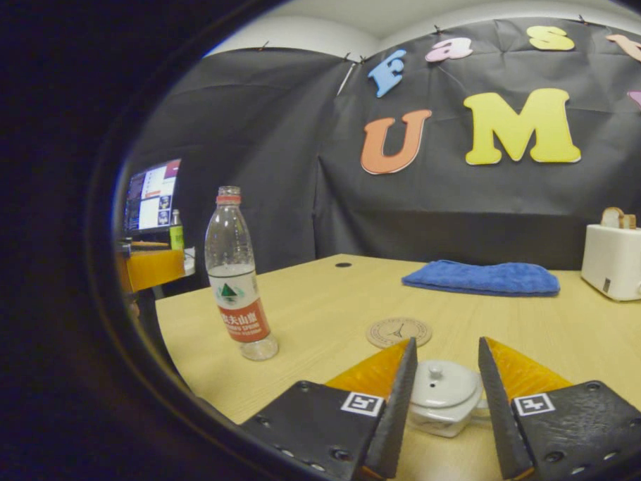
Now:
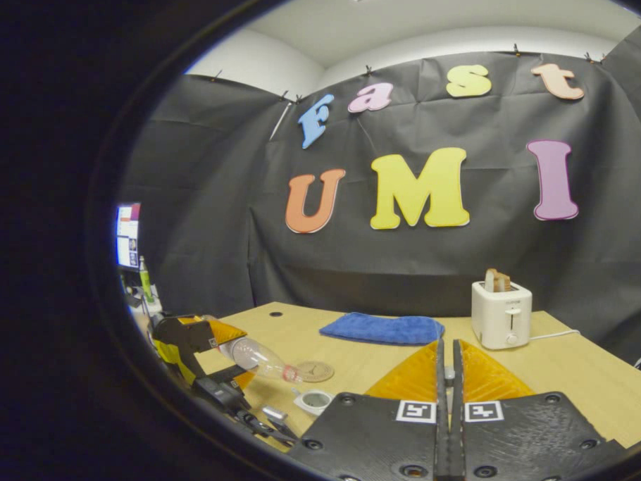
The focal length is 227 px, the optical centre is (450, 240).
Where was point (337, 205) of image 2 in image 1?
[423, 143]
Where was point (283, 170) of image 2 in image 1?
[355, 119]
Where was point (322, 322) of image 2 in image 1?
[403, 271]
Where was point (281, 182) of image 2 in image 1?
[354, 129]
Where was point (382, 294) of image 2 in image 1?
[478, 239]
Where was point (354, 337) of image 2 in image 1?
[450, 286]
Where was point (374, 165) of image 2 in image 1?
[467, 102]
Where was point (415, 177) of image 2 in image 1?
[516, 113]
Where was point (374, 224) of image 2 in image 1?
[470, 159]
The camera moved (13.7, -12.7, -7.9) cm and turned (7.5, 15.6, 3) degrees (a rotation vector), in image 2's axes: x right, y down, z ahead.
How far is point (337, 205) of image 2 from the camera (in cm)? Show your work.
Same point in image 1: (423, 143)
Lens distortion: too large to triangulate
Depth by eye ≈ 80.7 cm
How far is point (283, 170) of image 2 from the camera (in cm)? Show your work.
Same point in image 1: (355, 119)
Lens distortion: too large to triangulate
Depth by eye ≈ 90.2 cm
